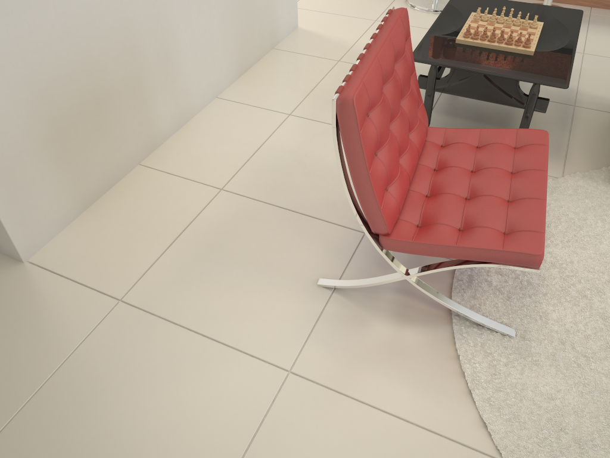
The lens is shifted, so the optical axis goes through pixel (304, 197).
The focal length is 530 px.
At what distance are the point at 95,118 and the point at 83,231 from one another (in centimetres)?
48

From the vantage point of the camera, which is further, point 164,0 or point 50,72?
point 164,0

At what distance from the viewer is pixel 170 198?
2375 millimetres

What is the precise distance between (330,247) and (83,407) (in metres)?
1.03

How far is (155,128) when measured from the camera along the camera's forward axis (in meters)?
2.62

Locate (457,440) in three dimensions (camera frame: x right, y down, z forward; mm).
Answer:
(442, 702, 1527)

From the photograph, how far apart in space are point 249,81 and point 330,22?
39.4 inches

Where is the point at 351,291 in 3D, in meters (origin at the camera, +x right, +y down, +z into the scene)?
(0.17, 0.35, 1.95)

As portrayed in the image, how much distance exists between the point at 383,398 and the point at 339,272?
53 centimetres

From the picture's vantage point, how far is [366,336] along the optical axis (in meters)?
1.80

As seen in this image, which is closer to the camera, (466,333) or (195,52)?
(466,333)

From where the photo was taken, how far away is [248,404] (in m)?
1.63

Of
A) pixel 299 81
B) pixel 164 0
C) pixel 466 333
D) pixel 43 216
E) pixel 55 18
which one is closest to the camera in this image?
pixel 466 333

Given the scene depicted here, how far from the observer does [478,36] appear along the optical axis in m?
2.57

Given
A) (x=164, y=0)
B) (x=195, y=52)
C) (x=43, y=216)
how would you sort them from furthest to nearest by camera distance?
(x=195, y=52) → (x=164, y=0) → (x=43, y=216)

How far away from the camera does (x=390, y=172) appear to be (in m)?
1.69

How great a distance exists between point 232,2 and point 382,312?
1962 millimetres

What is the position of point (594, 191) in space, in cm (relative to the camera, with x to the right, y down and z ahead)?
(128, -3, 233)

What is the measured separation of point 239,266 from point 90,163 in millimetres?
821

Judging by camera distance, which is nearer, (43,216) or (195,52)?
(43,216)

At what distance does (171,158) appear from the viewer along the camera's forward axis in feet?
8.55

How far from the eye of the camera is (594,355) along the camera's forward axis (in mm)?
1718

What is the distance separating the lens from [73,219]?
2.28 meters
